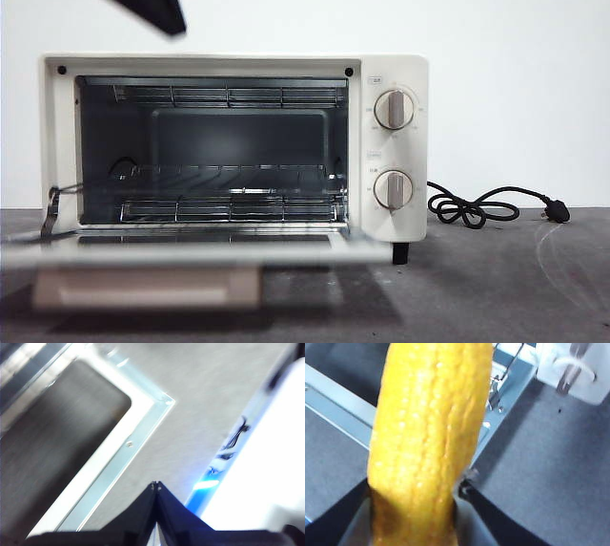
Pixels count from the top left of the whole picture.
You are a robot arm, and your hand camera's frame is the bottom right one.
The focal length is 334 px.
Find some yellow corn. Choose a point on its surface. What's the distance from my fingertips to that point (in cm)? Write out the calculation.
Where the fingertips would meet: at (414, 487), depth ≈ 13.4 cm
Yellow corn: at (433, 401), depth ≈ 10.7 cm
Forward = object depth − fingertip depth = 10.7 − 13.4 = -2.7 cm
Right of the fingertips ≈ 0.6 cm
Down from the fingertips ≈ -3.3 cm
Straight-line distance = √(forward² + right² + down²) = √((-2.7)² + 0.6² + (-3.3)²) = 4.3 cm
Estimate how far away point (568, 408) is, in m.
0.360
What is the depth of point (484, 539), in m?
0.092
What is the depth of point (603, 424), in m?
0.347
